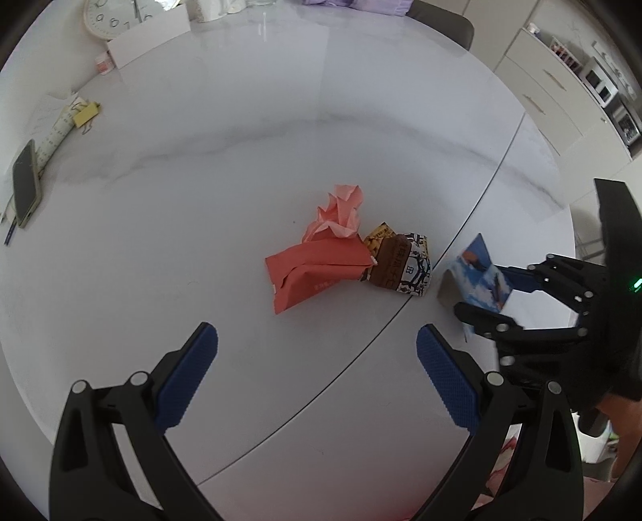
- the spot at pixel x=161, y=322 or the spot at pixel x=443, y=101 in front: the spot at pixel x=161, y=322
- viewer distance to the spot at pixel x=418, y=95: 0.283m
- the spot at pixel x=368, y=117 z distance from camera: 0.253m
- the spot at pixel x=169, y=432 depth estimate: 0.146m
